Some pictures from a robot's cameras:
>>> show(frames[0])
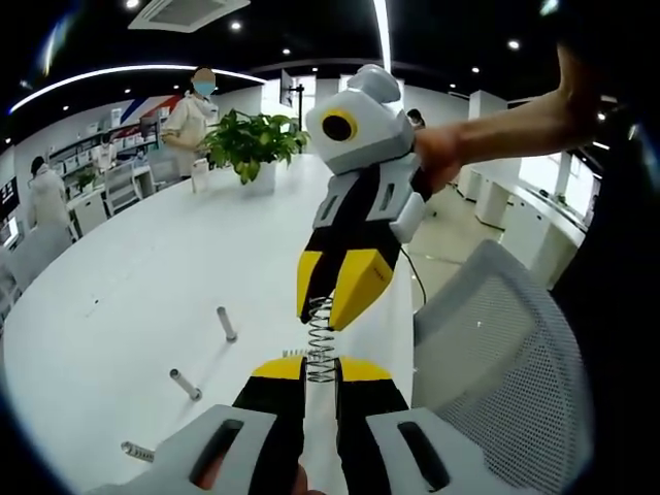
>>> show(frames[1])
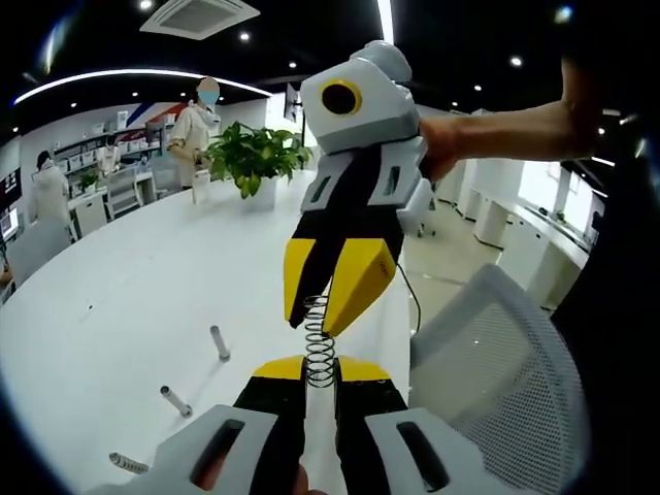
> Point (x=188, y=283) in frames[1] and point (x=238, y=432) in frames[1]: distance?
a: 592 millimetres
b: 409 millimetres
b
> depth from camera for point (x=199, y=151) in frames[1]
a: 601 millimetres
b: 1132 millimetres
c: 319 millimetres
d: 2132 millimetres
b
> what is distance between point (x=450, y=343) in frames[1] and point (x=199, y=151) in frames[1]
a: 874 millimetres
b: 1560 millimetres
b
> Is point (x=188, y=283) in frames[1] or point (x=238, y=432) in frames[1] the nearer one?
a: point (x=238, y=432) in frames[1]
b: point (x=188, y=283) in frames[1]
a
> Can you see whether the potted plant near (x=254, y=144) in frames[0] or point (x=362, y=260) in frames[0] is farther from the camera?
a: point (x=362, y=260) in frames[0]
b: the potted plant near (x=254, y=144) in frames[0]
b
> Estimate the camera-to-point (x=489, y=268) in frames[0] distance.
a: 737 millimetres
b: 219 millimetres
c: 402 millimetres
b
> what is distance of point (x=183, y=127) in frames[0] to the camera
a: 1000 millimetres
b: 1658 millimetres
a
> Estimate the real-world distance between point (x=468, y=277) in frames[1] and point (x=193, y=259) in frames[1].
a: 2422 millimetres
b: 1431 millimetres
a
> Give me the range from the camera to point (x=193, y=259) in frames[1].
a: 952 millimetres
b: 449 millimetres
b
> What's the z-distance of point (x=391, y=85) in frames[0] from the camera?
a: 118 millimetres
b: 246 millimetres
a
